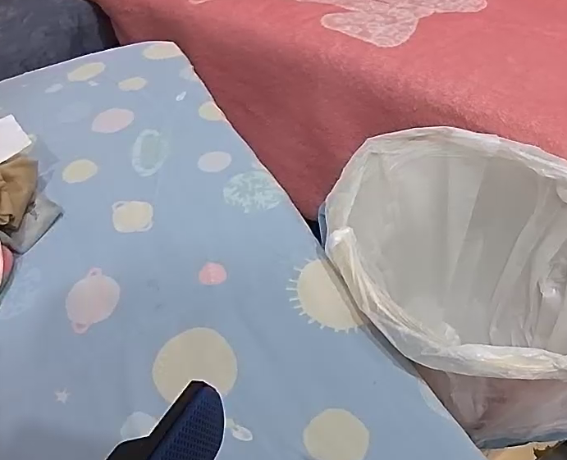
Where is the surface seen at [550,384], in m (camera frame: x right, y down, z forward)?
(0.162, 0.098, 0.275)

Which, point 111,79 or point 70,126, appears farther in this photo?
point 111,79

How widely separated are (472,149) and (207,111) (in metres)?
0.258

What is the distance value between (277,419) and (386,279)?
9.84 inches

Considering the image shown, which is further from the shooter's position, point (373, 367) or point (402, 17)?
point (402, 17)

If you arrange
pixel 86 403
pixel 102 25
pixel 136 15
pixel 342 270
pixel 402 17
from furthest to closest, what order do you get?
1. pixel 102 25
2. pixel 136 15
3. pixel 402 17
4. pixel 342 270
5. pixel 86 403

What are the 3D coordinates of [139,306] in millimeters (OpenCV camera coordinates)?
(-97, 48, 323)

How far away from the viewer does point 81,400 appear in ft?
0.900

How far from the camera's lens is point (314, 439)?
10.00 inches

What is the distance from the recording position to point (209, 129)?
1.552 ft

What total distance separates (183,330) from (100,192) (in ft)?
0.535

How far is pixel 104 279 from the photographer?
1.118ft

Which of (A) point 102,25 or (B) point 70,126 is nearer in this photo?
(B) point 70,126

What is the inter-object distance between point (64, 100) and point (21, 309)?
0.956 feet

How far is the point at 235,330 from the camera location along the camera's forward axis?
12.09 inches

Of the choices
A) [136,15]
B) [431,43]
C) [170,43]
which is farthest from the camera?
[136,15]

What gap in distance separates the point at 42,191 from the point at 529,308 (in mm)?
475

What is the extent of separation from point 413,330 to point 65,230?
273 millimetres

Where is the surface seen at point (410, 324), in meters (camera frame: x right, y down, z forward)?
(0.071, 0.054, 0.280)

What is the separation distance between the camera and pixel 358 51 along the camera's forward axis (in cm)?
51.2

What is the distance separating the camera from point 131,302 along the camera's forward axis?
0.326m

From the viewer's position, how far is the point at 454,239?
487 millimetres

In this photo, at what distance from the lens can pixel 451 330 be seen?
48.5cm
